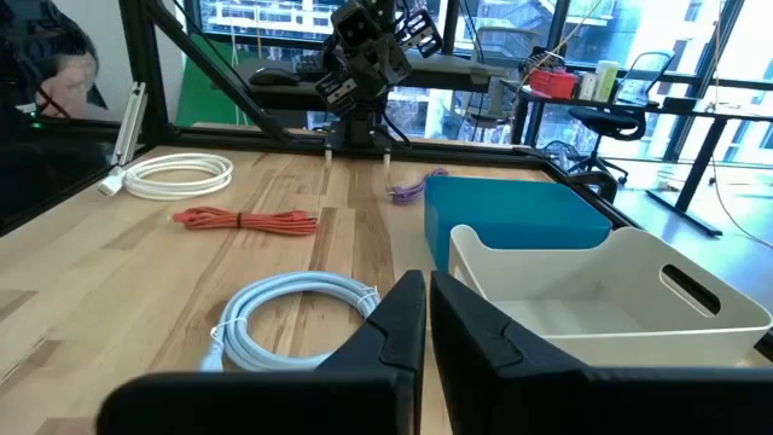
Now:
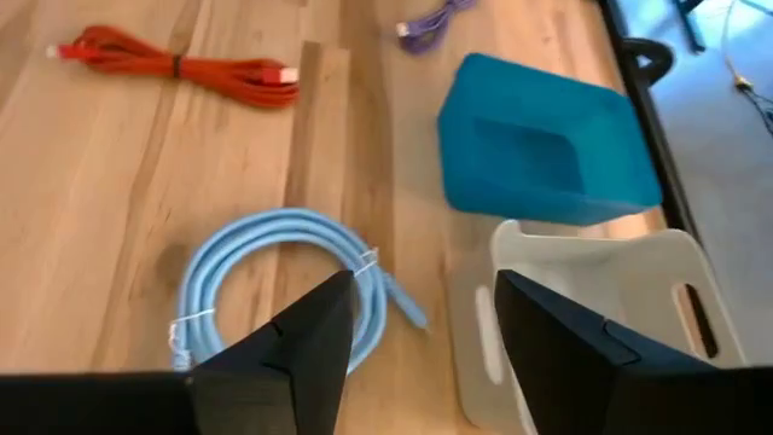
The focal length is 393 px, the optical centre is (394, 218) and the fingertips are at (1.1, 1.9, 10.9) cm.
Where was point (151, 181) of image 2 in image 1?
[213, 274]
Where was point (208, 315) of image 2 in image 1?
[241, 323]
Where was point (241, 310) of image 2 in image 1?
[269, 334]
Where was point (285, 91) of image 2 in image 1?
[309, 222]
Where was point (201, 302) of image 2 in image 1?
[237, 315]
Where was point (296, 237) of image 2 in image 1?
[313, 285]
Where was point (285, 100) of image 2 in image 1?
[309, 230]
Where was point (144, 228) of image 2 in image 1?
[203, 294]
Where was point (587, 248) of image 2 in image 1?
[560, 258]
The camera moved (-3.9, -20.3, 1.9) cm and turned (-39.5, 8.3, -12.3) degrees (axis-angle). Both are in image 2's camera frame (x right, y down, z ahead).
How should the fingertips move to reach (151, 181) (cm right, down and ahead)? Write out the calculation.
In image 1: (213, 274)
Lens distortion: small
Without the rotation = (213, 274) rotated by (39.5, -8.3, 12.3) degrees = (113, -96)
Disparity in y = -96 - 181 = -277 px
Pixels from centre = -96 - 218 = -314 px
Depth = (focal length * move down - pixels from centre * move ahead) / disparity = (393 * (-20.3) - (-314) * 1.9) / (-277) = (-7977.9 - (-596.6)) / (-277) = -7381.3 / (-277) = 26.6 cm
Right of the camera: about -16.6 cm
Down from the camera: about -2.5 cm
Offset = (right, down, depth) - fingertips = (-16.6, -2.5, 26.6) - (1.1, 1.9, 10.9) = (-17.7, -4.4, 15.7) cm
Is that point where the fingertips would close? no
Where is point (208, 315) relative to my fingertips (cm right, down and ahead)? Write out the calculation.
In image 1: (241, 323)
Lens distortion: small
Without the rotation = (241, 323) rotated by (39.5, -8.3, 12.3) degrees = (161, -14)
Disparity in y = -14 - 315 = -329 px
Pixels from centre = -14 - 218 = -232 px
Depth = (focal length * move down - pixels from centre * move ahead) / disparity = (393 * (-20.3) - (-232) * 1.9) / (-329) = (-7977.9 - (-440.8)) / (-329) = -7537.1 / (-329) = 22.9 cm
Right of the camera: about -11.0 cm
Down from the camera: about 5.7 cm
Offset = (right, down, depth) - fingertips = (-11.0, 5.7, 22.9) - (1.1, 1.9, 10.9) = (-12.1, 3.8, 12.0) cm
Is that point where the fingertips would close? no
